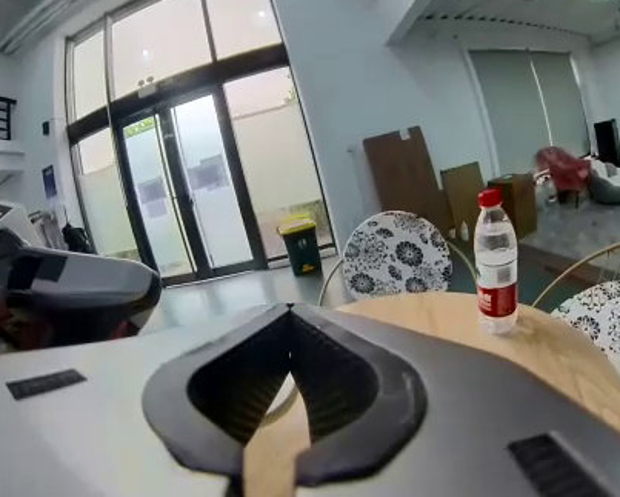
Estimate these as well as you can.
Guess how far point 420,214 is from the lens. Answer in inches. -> It's roughly 87.4 inches from the lens.
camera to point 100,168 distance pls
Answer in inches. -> 93.2 inches or so.
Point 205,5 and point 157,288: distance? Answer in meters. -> Looks like 3.696 meters.
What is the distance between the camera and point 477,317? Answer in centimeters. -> The depth is 36.6 centimeters.
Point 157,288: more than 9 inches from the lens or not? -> No
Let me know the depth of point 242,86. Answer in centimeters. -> That's 223.0 centimeters.
